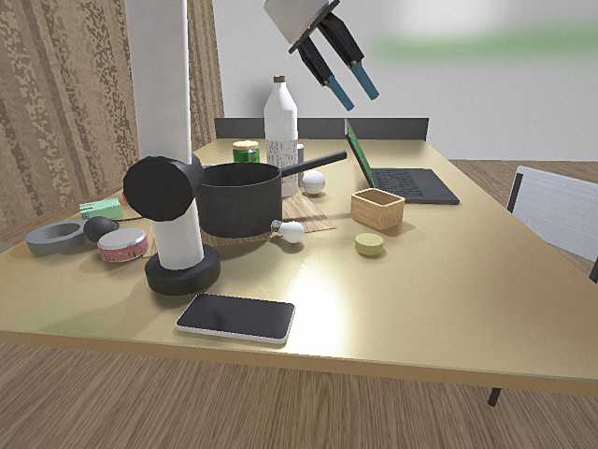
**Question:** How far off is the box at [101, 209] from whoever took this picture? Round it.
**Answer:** 78 cm

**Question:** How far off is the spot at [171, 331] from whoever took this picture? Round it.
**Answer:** 44 cm

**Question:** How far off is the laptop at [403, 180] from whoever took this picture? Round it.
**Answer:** 101 cm

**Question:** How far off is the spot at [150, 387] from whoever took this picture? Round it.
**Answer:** 141 cm

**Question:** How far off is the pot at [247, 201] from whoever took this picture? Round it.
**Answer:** 66 cm

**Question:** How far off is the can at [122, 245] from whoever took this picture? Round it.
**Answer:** 60 cm

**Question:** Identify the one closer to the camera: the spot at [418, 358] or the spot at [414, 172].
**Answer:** the spot at [418, 358]

